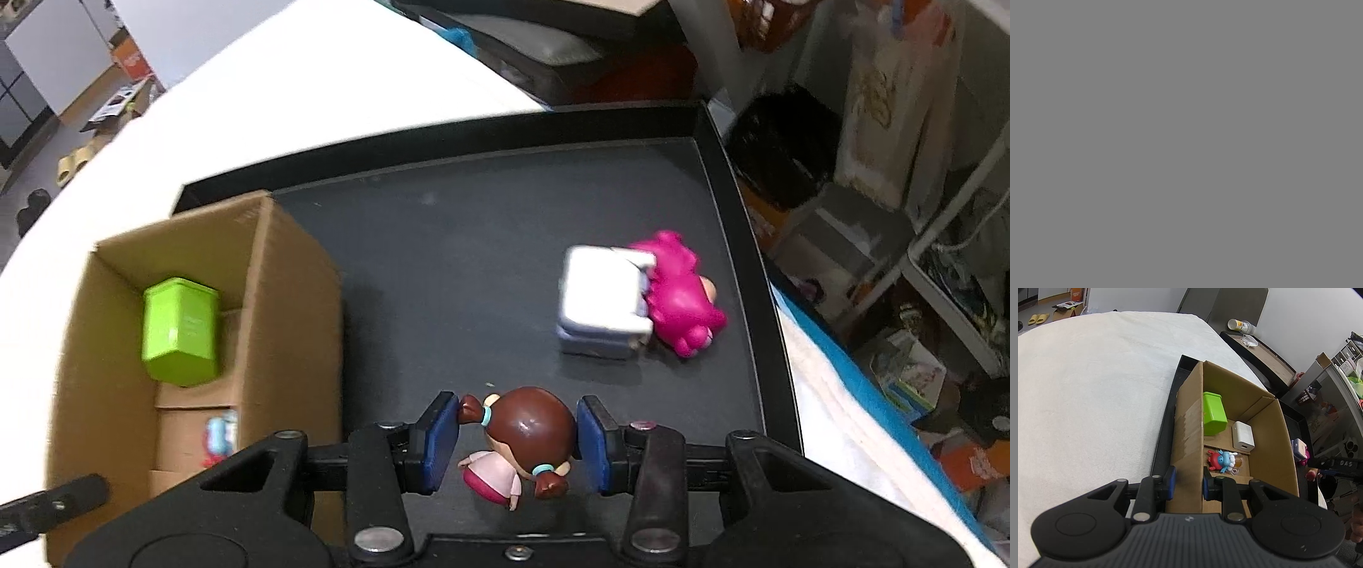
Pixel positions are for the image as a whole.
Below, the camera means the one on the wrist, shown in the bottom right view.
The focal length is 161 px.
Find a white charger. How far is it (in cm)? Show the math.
Location: (1243, 434)
Edge pixels: (1242, 422), (1244, 451)
Apparent size = √((1244 - 1242)² + (451 - 422)²) = 29 px
Actual size ≈ 5.1 cm
Distance = focal length × actual size / apparent size = 161 × 5.1 / 29 = 28.3 cm
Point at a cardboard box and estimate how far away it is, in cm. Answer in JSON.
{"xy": [1266, 439], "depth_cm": 24.4}
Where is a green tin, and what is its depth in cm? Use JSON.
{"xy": [1213, 415], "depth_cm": 21.7}
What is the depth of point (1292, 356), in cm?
69.1
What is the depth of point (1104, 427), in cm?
20.8
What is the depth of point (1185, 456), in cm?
15.6
